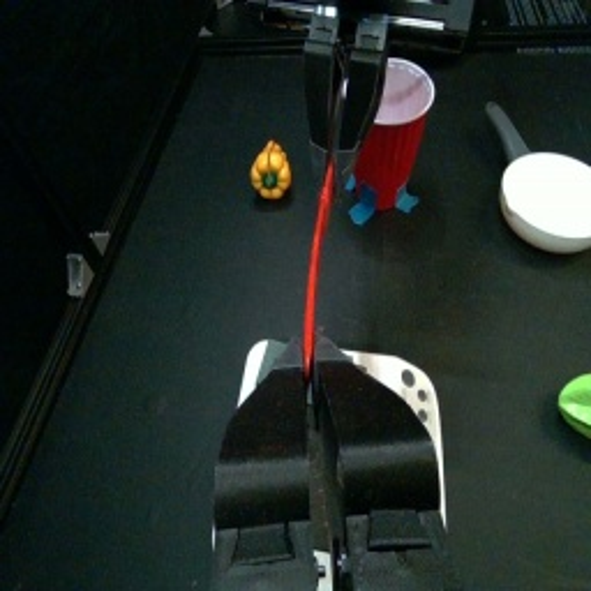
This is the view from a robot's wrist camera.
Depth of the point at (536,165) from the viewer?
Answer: 44.9 cm
